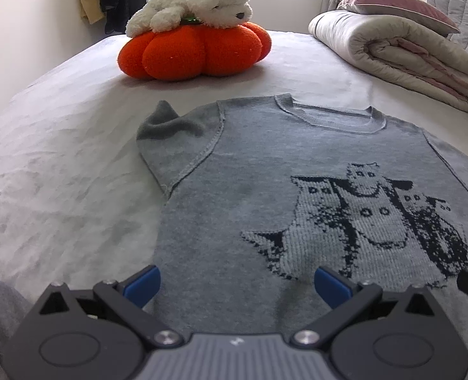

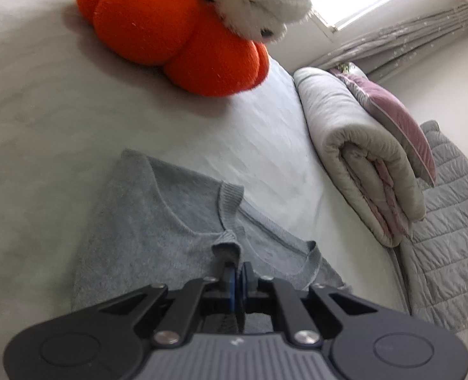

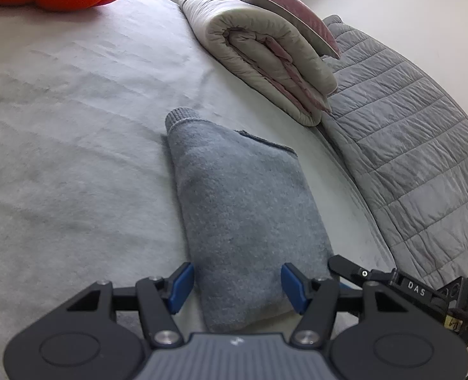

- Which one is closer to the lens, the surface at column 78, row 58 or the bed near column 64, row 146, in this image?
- The bed near column 64, row 146
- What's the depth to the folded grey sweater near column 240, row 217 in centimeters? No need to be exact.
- Approximately 16 cm
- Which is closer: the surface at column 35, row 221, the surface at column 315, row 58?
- The surface at column 35, row 221
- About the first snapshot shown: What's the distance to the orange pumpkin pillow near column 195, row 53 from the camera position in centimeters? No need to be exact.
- Approximately 39 cm
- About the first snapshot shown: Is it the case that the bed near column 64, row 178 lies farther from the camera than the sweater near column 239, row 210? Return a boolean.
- True
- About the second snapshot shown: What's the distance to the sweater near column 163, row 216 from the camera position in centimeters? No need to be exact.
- Approximately 17 cm
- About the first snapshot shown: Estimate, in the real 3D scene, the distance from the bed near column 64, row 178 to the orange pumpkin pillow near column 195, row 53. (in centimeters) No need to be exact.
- Approximately 31 cm
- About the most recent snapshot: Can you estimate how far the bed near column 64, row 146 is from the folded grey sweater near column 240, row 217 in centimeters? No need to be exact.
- Approximately 13 cm
